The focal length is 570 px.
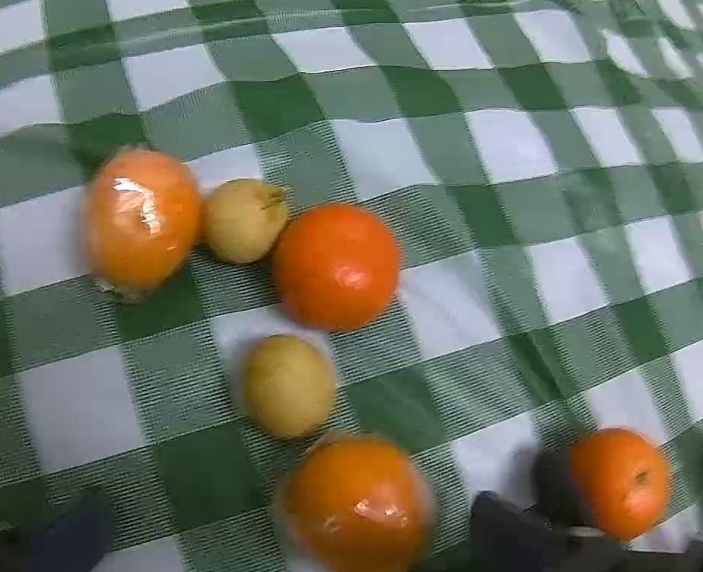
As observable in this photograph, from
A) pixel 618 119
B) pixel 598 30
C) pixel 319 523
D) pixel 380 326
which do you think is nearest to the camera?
pixel 319 523

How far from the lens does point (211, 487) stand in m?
0.147

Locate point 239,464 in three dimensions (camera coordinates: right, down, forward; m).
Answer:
(-0.031, 0.050, 0.152)

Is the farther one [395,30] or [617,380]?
[395,30]

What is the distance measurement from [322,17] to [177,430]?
0.178 meters

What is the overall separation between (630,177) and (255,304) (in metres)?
0.181

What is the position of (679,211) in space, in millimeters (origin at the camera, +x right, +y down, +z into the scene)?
(159, -40, 240)

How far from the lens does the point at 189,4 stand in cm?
21.3

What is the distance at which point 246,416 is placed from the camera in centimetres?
15.8

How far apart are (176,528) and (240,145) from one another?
125 mm

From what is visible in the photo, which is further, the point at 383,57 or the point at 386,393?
the point at 383,57

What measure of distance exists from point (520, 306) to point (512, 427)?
0.043m

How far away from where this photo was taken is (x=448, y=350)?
0.595 ft

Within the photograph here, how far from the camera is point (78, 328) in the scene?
15.4cm

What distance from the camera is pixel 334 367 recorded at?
0.556ft

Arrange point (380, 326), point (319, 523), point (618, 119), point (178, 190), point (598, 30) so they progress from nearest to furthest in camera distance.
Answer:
1. point (319, 523)
2. point (178, 190)
3. point (380, 326)
4. point (618, 119)
5. point (598, 30)

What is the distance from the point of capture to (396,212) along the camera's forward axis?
19.3cm

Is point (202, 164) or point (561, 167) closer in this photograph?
point (202, 164)

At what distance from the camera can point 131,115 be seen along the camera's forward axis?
0.599ft

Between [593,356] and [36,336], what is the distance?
0.624 ft

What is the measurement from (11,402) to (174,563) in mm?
67

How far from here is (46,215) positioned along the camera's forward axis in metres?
0.163

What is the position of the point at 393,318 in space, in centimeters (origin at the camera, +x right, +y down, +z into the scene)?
(1.3, 1.0, 18.0)
